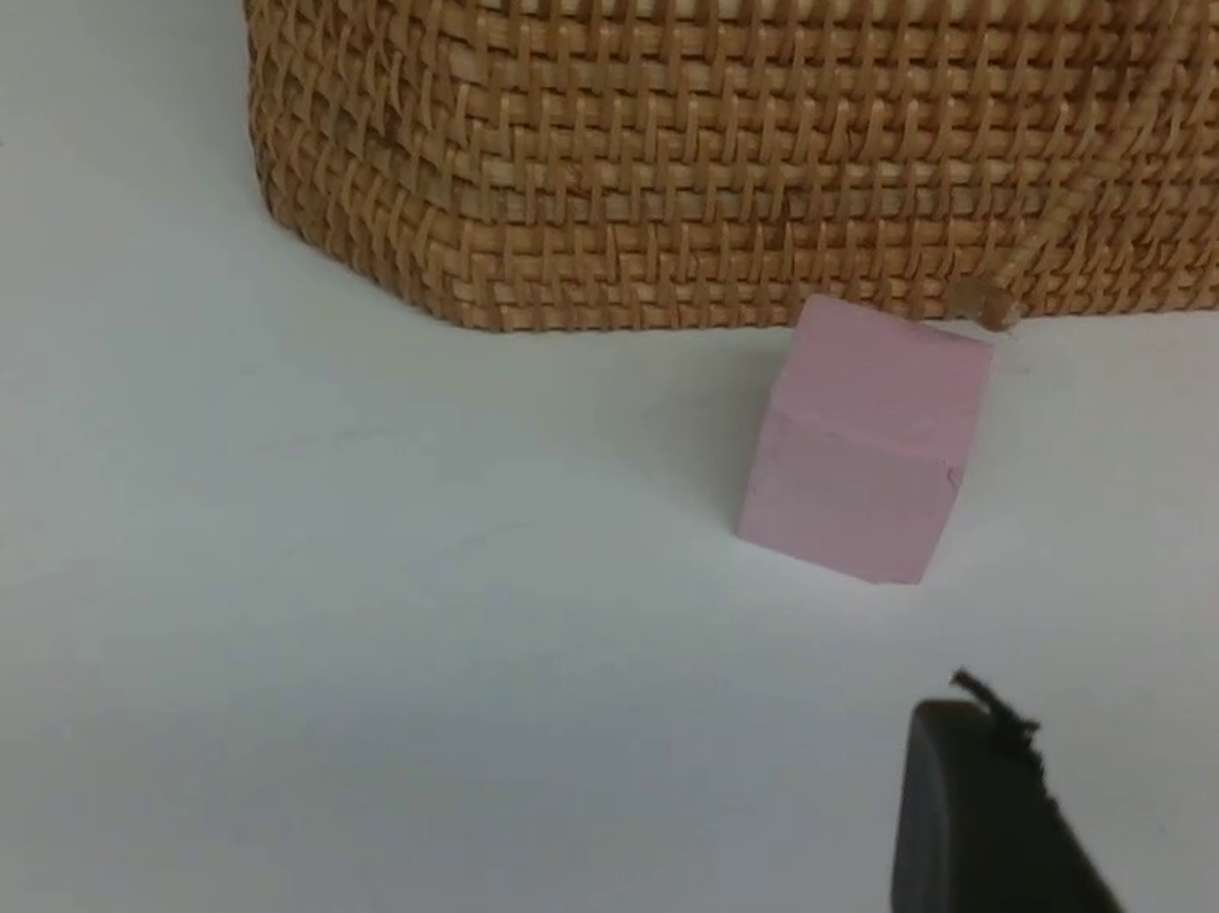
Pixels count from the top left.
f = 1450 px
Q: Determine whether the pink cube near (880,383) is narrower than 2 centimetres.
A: No
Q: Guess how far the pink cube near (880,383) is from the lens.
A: 25.2 centimetres
